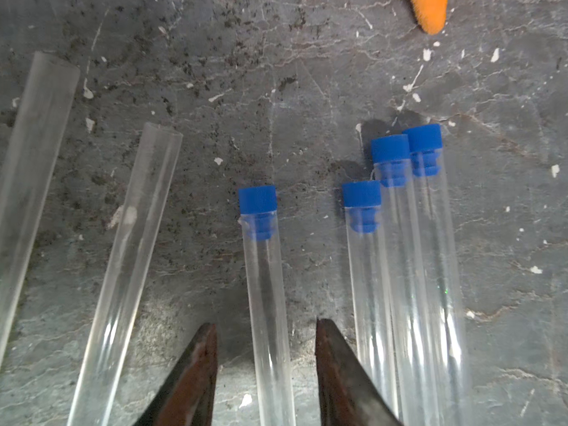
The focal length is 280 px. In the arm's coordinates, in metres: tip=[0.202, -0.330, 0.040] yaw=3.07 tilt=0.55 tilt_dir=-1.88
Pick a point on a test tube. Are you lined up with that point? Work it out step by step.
Test tube: at (256, 198)
Going straight down, the gripper lands at: (257, 308)
Error right in the image ≈ -0.001 m
Error up in the image ≈ 0.045 m
Image right, in the arm's axes = (cos(yaw), sin(yaw)) = (cos(3.07), sin(3.07)) = (-0.997, 0.072)
Image up, in the arm's axes = (-sin(yaw), cos(yaw)) = (-0.072, -0.997)
Move = error right × image right + error up × image up = -0.001 × (-0.997, 0.072) + 0.045 × (-0.072, -0.997) = (-0.002, -0.045) m
Goal = tip + move = (0.202, -0.330) + (-0.002, -0.045) = (0.200, -0.375) m
Distance to move = √((-0.002)² + (-0.045)²) = 0.045 m
Lined up (within 0.02 m)? 0.045 ≥ 0.02, so no
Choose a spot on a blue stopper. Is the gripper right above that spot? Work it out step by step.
Blue stopper: at (388, 147)
Going straight down, the gripper lands at: (257, 308)
Error right in the image ≈ 0.054 m
Error up in the image ≈ 0.065 m
Image right, in the arm's axes = (cos(yaw), sin(yaw)) = (cos(3.07), sin(3.07)) = (-0.997, 0.072)
Image up, in the arm's axes = (-sin(yaw), cos(yaw)) = (-0.072, -0.997)
Move = error right × image right + error up × image up = 0.054 × (-0.997, 0.072) + 0.065 × (-0.072, -0.997) = (-0.059, -0.061) m
Goal = tip + move = (0.202, -0.330) + (-0.059, -0.061) = (0.143, -0.391) m
Distance to move = √((-0.059)² + (-0.061)²) = 0.085 m
Lined up (within 0.02 m)? 0.085 ≥ 0.02, so no
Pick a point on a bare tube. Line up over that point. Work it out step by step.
Bare tube: at (158, 149)
Going straight down, the gripper lands at: (257, 308)
Error right in the image ≈ -0.043 m
Error up in the image ≈ 0.065 m
Image right, in the arm's axes = (cos(yaw), sin(yaw)) = (cos(3.07), sin(3.07)) = (-0.997, 0.072)
Image up, in the arm's axes = (-sin(yaw), cos(yaw)) = (-0.072, -0.997)
Move = error right × image right + error up × image up = -0.043 × (-0.997, 0.072) + 0.065 × (-0.072, -0.997) = (0.038, -0.068) m
Goal = tip + move = (0.202, -0.330) + (0.038, -0.068) = (0.240, -0.398) m
Distance to move = √(0.038² + (-0.068)²) = 0.078 m
Lined up before moving (within 0.02 m)? 0.078 ≥ 0.02, so no
